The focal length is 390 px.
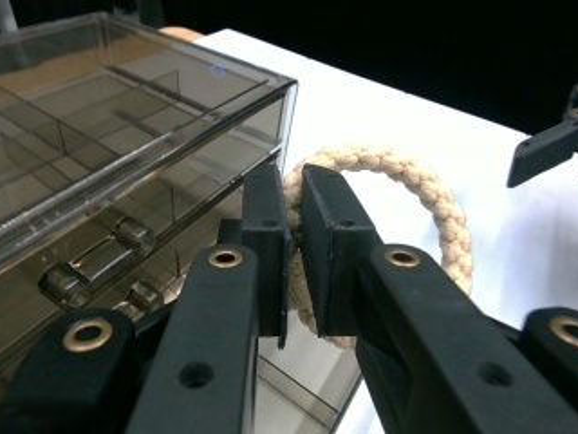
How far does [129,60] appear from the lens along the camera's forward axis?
22.0 cm

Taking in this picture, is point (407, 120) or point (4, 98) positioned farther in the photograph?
point (407, 120)

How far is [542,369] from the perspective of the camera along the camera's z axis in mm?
60

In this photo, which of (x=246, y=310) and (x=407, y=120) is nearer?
(x=246, y=310)

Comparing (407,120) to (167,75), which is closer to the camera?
(167,75)

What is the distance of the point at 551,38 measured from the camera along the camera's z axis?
2.052 ft

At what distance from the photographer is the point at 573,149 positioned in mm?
218

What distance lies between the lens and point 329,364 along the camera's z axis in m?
0.191

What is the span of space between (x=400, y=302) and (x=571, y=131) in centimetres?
20.0

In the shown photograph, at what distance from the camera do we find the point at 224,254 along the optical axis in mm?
74

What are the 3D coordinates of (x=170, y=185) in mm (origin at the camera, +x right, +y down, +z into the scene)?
(-42, -11, 135)

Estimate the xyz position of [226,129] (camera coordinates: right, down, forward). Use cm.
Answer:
(-2.4, -3.4, 15.0)

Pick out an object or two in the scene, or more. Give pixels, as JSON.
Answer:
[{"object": "rope ring", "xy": [438, 205]}]

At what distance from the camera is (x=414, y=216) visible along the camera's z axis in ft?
0.945

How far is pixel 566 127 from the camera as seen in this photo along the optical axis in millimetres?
211

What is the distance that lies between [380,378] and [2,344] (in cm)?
9.9

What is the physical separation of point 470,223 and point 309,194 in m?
0.227
